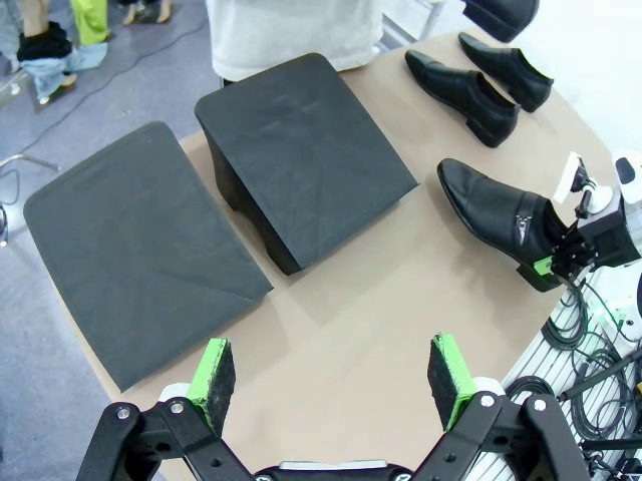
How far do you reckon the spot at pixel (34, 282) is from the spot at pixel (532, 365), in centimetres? 176cm
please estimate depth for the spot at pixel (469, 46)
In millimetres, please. 736mm
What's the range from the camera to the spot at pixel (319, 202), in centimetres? 45cm
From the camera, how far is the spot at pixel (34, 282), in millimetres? 1201mm
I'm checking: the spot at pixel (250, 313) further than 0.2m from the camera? yes
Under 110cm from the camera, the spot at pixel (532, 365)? yes
